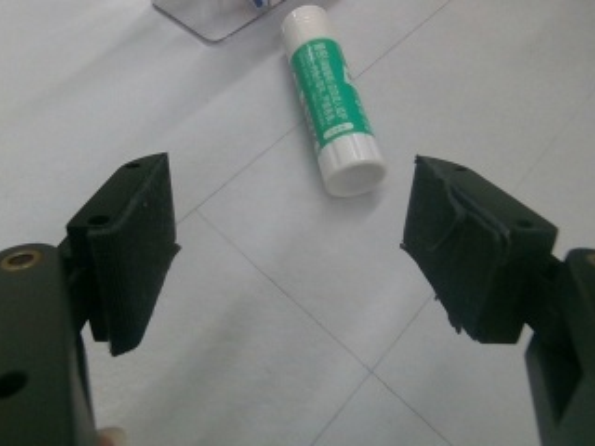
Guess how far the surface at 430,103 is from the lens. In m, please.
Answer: 0.204
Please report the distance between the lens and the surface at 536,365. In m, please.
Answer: 0.076
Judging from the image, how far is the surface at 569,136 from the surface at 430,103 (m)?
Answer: 0.065
